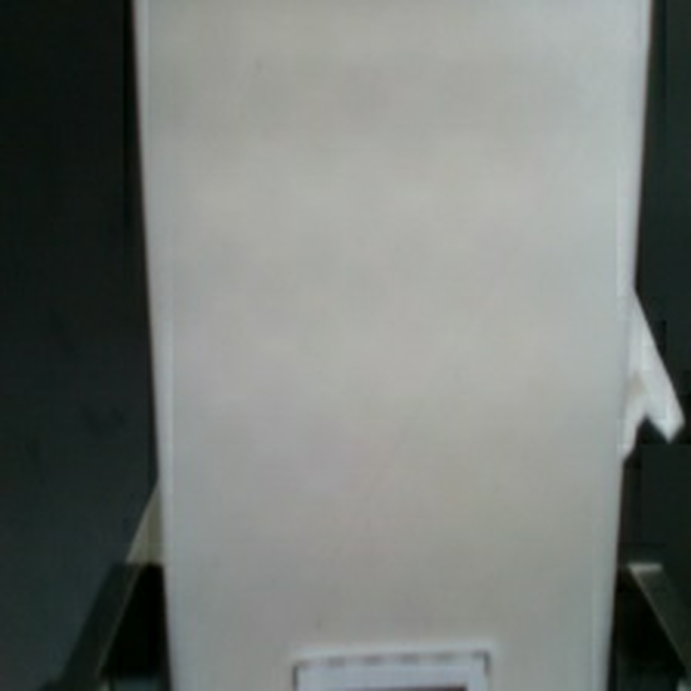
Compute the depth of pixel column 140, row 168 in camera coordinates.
0.219 m.
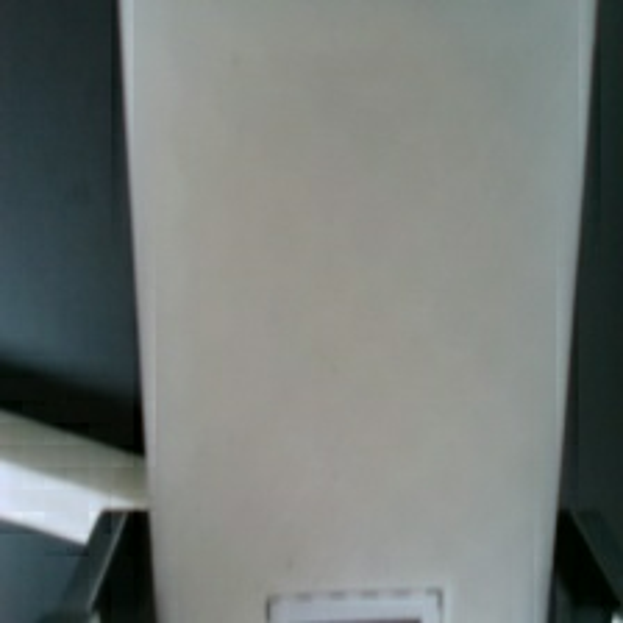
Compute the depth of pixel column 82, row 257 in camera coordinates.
0.254 m.
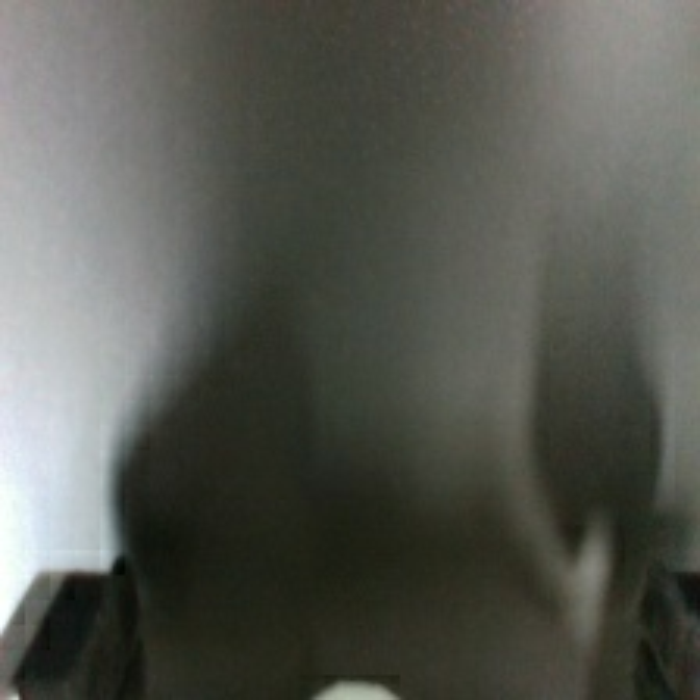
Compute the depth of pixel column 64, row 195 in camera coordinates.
0.075 m.
